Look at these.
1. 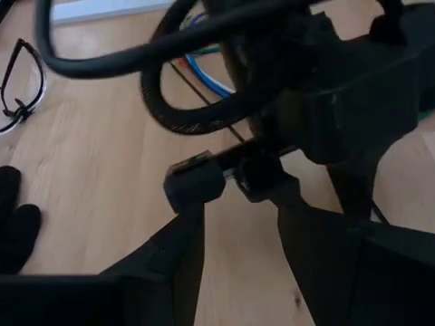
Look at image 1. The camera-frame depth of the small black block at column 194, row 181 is 0.157 metres.
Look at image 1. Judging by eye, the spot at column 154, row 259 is 0.063 metres from the camera.
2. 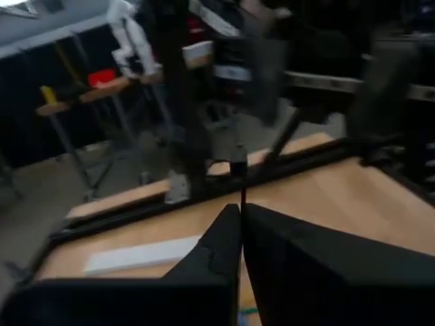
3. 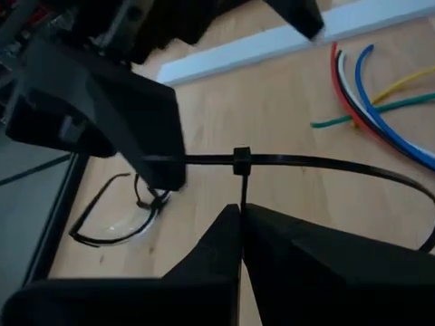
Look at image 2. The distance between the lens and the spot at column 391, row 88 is 0.189 metres.
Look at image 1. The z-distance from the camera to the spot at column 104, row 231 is 0.265 metres.
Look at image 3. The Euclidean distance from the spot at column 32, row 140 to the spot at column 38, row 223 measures 2.120 metres.
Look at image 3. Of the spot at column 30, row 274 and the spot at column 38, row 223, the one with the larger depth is the spot at column 38, row 223.
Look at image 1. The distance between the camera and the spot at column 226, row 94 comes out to 0.311 metres.
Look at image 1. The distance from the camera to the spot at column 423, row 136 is 0.243 metres.
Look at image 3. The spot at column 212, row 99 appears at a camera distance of 0.394 metres.
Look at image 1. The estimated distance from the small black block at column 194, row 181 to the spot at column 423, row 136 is 0.206 metres.
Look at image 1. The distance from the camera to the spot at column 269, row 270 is 0.215 metres.
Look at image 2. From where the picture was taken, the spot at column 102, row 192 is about 2.966 metres away.
